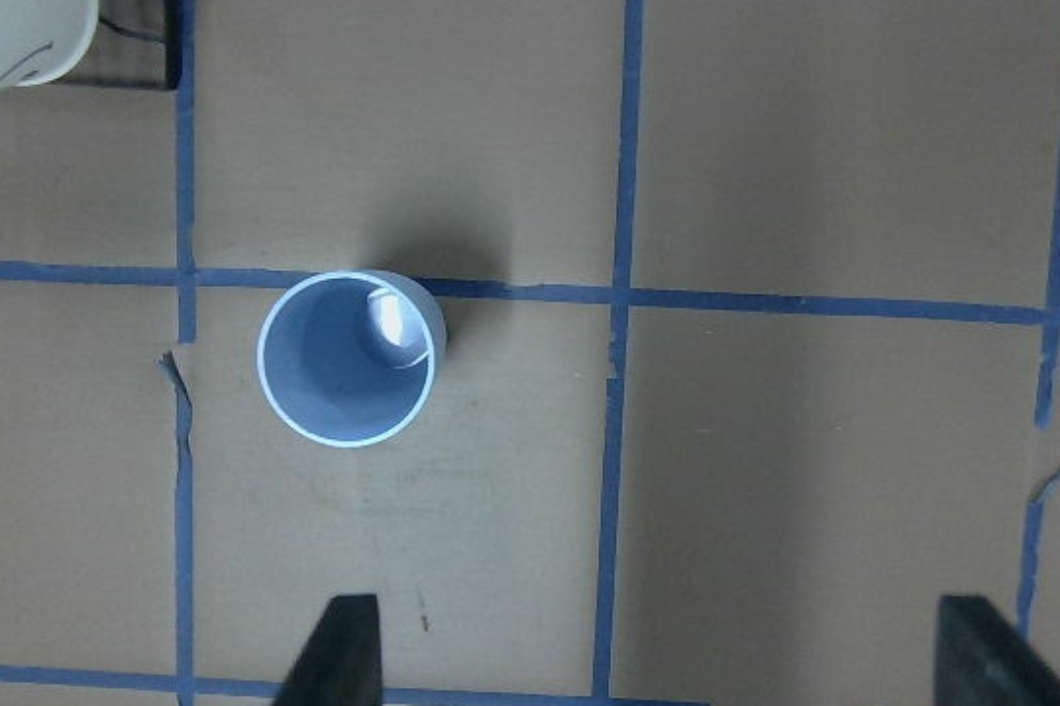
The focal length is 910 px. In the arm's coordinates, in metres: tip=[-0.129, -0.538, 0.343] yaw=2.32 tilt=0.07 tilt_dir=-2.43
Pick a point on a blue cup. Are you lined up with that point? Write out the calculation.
Blue cup: pixel (350, 346)
Spot straight below the gripper: (606, 365)
Gap right in the image ≈ -0.141 m
Gap up in the image ≈ 0.015 m
Image right, in the arm's axes = (cos(yaw), sin(yaw)) = (cos(2.32), sin(2.32)) = (-0.681, 0.732)
Image up, in the arm's axes = (-sin(yaw), cos(yaw)) = (-0.732, -0.681)
Move = gap right × image right + gap up × image up = -0.141 × (-0.681, 0.732) + 0.015 × (-0.732, -0.681) = (0.085, -0.113) m
Goal = tip + move = (-0.129, -0.538) + (0.085, -0.113) = (-0.044, -0.651) m
Distance to move = √(0.085² + (-0.113)²) = 0.141 m
Lined up (within 0.02 m)? 0.141 ≥ 0.02, so no
